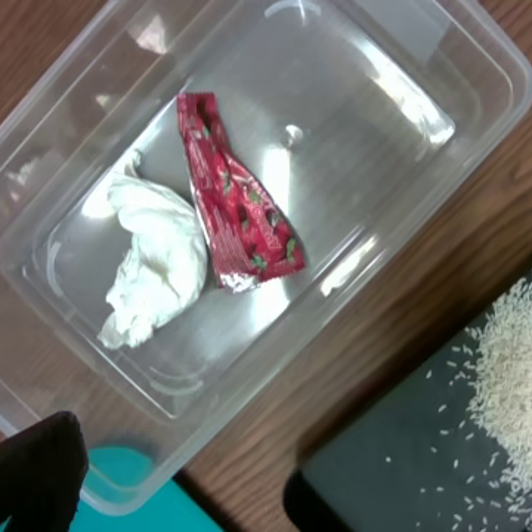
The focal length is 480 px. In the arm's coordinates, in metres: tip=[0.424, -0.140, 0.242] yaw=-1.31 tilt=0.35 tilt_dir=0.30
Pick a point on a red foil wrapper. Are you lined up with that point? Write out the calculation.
Red foil wrapper: at (257, 256)
Going straight down, the gripper lands at: (316, 310)
Error right in the picture ≈ -0.039 m
Error up in the picture ≈ 0.024 m
Picture right, in the arm's axes = (cos(yaw), sin(yaw)) = (cos(-1.31), sin(-1.31)) = (0.258, -0.966)
Picture up, in the arm's axes = (-sin(yaw), cos(yaw)) = (0.966, 0.258)
Move = error right × picture right + error up × picture up = -0.039 × (0.258, -0.966) + 0.024 × (0.966, 0.258) = (0.013, 0.044) m
Target = tip + move = (0.424, -0.140) + (0.013, 0.044) = (0.437, -0.096) m
Length of the move = √(0.013² + 0.044²) = 0.046 m
Lined up (within 0.02 m)? 0.046 ≥ 0.02, so no
